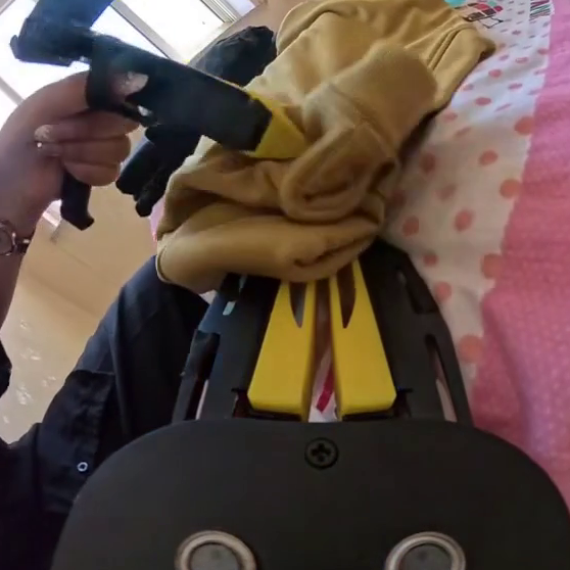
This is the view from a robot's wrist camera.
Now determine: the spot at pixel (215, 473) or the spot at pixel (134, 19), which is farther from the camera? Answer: The spot at pixel (134, 19).
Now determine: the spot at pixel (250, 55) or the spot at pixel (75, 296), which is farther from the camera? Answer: The spot at pixel (75, 296).
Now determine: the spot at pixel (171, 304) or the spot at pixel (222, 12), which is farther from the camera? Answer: The spot at pixel (222, 12).
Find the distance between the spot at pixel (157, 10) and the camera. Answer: Approximately 46.5 inches.
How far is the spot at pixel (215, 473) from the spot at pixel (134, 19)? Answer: Approximately 84.2 inches.
